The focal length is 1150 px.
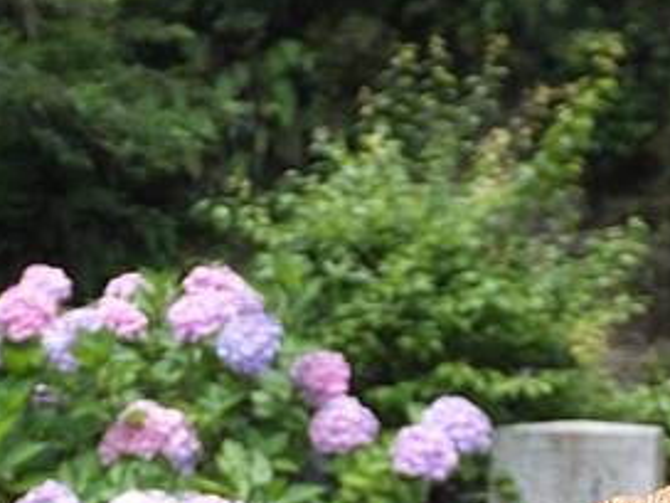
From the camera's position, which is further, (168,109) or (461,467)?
(168,109)

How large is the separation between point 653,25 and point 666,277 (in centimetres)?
177

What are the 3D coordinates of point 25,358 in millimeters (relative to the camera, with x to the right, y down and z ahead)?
(-669, 230, 2427)

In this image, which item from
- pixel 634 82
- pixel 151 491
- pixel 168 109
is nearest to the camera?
pixel 151 491

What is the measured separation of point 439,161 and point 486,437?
50.1 inches

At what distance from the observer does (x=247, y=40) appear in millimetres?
8143

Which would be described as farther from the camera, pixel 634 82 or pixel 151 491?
pixel 634 82

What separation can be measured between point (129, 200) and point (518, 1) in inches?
117

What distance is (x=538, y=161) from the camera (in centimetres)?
342

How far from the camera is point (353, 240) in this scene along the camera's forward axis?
9.94 feet

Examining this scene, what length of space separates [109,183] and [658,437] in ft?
15.5

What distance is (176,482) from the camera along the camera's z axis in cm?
220

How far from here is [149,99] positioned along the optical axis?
6.47 m

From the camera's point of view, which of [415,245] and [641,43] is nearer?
[415,245]

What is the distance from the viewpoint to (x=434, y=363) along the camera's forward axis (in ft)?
9.43

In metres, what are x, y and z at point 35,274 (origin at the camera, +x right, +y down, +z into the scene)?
(-0.68, 0.05, 2.58)

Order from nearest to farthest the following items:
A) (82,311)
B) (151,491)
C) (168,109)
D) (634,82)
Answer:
(151,491), (82,311), (168,109), (634,82)

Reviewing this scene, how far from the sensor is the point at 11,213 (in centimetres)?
650

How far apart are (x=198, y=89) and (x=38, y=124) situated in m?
1.25

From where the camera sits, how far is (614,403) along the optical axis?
2951 mm

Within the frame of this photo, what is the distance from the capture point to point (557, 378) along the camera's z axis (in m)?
2.79

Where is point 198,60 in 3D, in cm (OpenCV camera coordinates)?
(-93, -128, 782)

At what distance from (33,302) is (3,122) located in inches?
150
